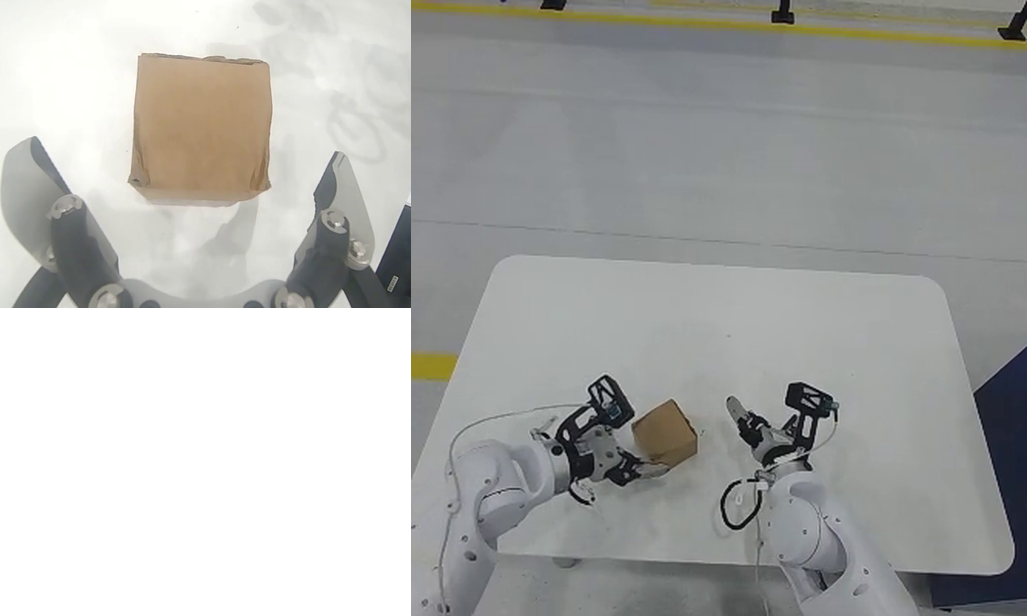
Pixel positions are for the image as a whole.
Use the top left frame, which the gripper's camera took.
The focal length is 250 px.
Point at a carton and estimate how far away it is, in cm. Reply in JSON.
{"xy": [199, 126], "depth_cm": 12.3}
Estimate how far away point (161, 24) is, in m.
0.26
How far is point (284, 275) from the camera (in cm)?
19.5
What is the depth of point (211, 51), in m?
0.25
